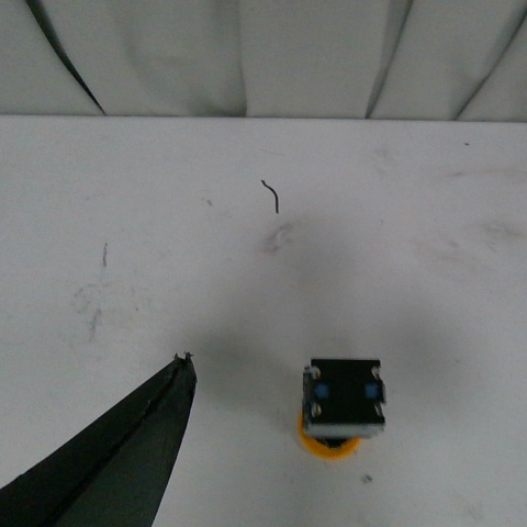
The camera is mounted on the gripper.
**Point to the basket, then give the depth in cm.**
The camera can't see the basket from here.

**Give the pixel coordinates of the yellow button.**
x=345, y=404

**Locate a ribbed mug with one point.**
The camera can't see the ribbed mug from here.

